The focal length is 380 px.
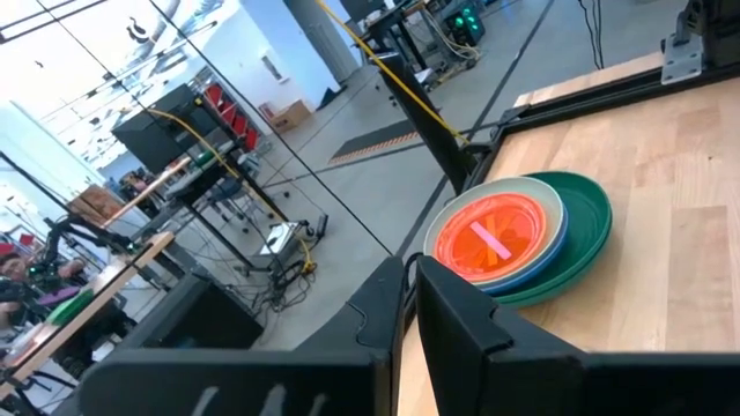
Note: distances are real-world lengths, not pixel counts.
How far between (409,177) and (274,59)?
446.9cm

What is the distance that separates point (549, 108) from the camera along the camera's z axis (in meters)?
0.790

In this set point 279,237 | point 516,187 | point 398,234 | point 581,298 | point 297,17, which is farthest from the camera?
point 297,17

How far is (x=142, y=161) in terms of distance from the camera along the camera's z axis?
8.668ft

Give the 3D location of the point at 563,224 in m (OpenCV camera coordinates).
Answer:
(0.232, 0.016, 0.453)

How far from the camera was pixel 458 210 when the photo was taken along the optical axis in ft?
1.926

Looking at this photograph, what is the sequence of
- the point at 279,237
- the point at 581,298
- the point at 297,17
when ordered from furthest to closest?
1. the point at 297,17
2. the point at 279,237
3. the point at 581,298

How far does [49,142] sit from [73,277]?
2.644 metres

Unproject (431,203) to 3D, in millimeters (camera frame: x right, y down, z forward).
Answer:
(424, -58, 2714)

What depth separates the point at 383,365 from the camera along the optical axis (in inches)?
1.85

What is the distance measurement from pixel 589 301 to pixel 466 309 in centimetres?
42.7

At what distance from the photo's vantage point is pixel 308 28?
6609 millimetres

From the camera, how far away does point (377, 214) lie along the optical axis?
3.081 meters

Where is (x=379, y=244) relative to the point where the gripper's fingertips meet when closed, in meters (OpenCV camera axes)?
(0.038, 0.215, 2.600)

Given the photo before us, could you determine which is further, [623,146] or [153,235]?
[153,235]

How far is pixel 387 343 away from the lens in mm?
60

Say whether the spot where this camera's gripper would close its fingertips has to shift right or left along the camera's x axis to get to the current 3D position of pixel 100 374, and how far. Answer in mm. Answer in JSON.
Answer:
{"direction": "left", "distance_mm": 36}

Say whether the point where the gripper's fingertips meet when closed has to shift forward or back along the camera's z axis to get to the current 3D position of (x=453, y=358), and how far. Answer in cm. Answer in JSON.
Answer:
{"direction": "back", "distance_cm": 3.8}

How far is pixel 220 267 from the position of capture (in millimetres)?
3798

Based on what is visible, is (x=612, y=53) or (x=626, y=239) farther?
(x=612, y=53)

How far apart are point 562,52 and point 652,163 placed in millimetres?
3478

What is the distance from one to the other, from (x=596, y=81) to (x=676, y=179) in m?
0.376

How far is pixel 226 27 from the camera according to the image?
19.892 ft

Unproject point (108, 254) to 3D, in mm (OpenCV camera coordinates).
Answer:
(-2004, 324, 2802)

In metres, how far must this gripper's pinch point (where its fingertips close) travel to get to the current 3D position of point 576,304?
0.398

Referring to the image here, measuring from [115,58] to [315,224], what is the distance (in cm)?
391.4

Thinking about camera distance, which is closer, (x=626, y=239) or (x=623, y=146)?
(x=626, y=239)
